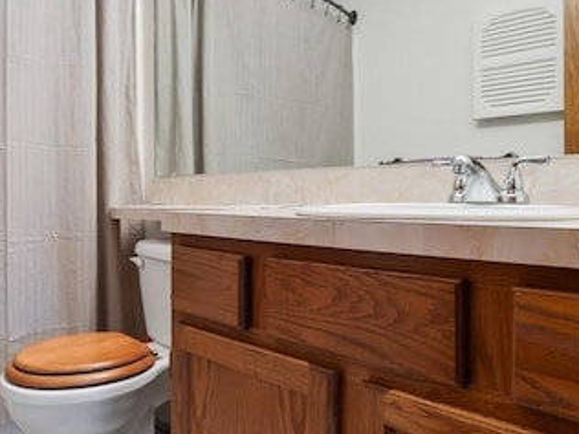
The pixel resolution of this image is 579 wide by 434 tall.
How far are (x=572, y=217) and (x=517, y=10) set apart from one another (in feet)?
1.85

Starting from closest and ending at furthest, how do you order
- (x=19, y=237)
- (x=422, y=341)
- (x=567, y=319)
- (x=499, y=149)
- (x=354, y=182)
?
1. (x=567, y=319)
2. (x=422, y=341)
3. (x=499, y=149)
4. (x=354, y=182)
5. (x=19, y=237)

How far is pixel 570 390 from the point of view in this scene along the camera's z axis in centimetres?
60

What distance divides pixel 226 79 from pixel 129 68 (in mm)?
455

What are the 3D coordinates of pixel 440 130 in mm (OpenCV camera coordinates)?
(336, -198, 1225)

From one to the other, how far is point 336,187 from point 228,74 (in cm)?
61

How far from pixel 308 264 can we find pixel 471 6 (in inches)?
28.8

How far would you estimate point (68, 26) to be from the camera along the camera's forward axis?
175cm

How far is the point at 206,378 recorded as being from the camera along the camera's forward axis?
40.1 inches

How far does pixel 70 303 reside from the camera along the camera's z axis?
180 centimetres

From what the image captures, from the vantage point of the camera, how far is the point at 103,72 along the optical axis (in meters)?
1.83

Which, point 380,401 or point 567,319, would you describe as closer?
point 567,319

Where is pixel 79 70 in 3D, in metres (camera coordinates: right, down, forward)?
(-0.75, -0.52, 1.77)

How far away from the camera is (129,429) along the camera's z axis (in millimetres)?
1612

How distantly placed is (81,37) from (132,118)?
338 mm

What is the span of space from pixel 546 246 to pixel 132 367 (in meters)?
1.13

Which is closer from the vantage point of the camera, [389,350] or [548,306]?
[548,306]

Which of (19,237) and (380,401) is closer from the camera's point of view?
(380,401)

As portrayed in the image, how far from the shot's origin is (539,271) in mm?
626

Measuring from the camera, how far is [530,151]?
1.09 metres

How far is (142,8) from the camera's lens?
1964 millimetres

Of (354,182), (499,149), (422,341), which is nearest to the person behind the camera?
(422,341)

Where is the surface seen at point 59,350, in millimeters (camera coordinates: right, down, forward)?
(-647, 373, 1421)
